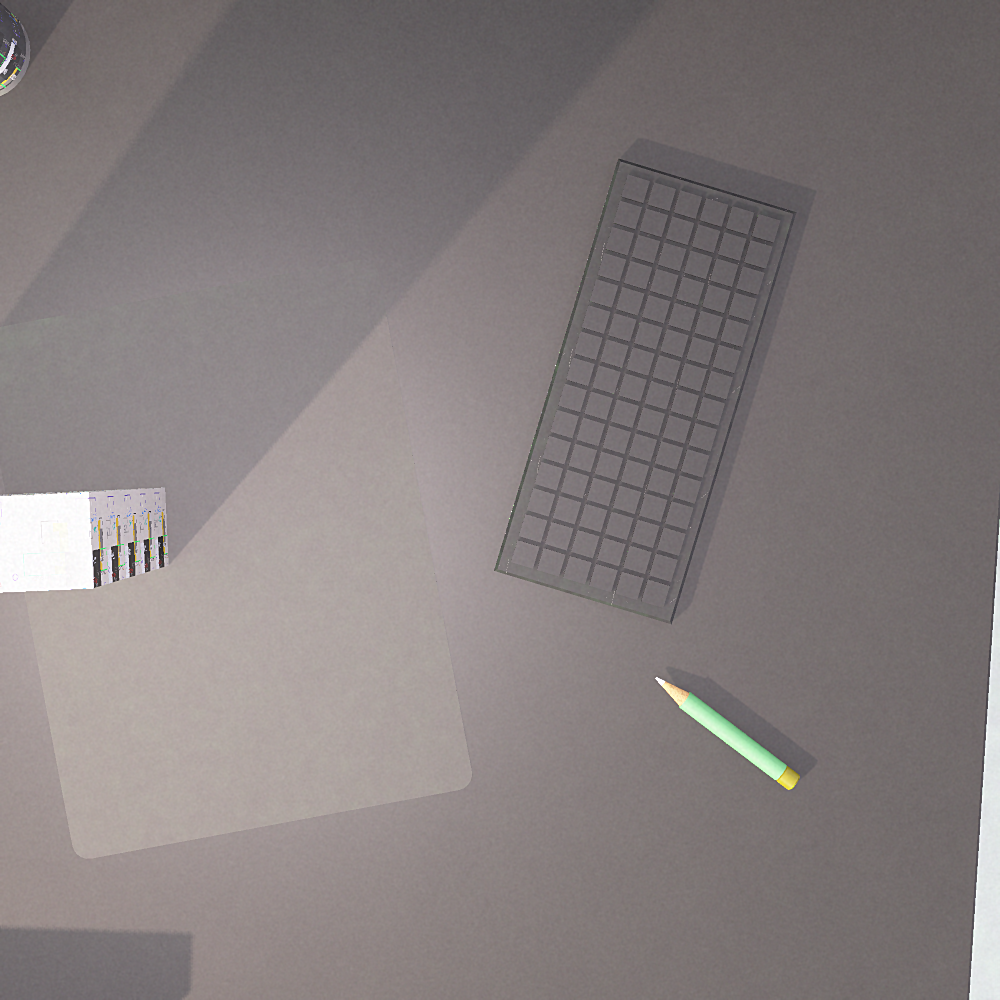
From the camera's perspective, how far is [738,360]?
165.8cm

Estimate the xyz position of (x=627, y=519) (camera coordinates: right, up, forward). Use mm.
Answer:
(89, -14, 1657)

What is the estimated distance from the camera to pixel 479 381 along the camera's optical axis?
167.2cm

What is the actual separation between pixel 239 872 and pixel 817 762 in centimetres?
41.5

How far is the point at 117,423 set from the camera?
1.672m

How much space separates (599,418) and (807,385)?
0.491 ft

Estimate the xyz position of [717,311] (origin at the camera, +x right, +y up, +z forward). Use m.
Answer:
(0.152, 0.132, 1.657)

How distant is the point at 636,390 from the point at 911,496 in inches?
8.23

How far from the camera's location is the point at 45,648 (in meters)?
1.674

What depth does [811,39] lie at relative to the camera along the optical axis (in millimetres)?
1669

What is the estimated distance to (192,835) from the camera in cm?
167.6

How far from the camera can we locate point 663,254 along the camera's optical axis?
1654 millimetres

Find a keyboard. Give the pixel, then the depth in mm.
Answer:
(645, 391), 1658 mm

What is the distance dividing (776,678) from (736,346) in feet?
0.773

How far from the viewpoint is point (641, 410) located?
5.441ft
